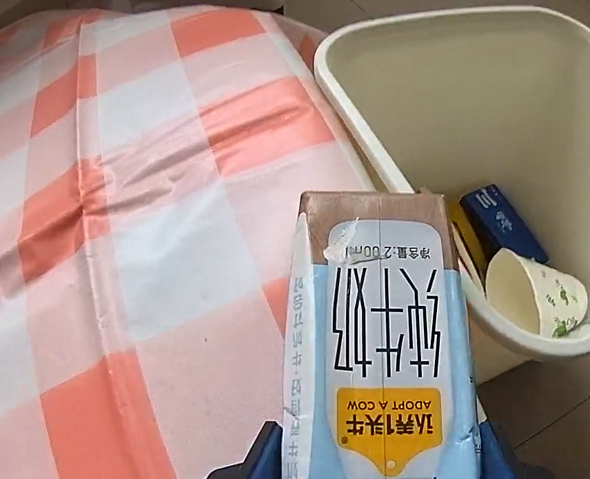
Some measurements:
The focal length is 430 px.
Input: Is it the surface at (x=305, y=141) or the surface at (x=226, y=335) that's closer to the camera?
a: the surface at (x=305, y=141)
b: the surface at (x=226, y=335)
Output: b: the surface at (x=226, y=335)
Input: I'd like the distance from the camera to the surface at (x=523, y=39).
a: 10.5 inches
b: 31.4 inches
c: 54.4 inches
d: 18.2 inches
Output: a: 10.5 inches
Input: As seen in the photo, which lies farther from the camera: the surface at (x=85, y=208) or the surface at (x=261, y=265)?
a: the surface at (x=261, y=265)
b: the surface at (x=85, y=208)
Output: b: the surface at (x=85, y=208)
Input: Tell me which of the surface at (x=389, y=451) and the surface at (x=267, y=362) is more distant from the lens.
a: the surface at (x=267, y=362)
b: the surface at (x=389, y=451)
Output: a: the surface at (x=267, y=362)
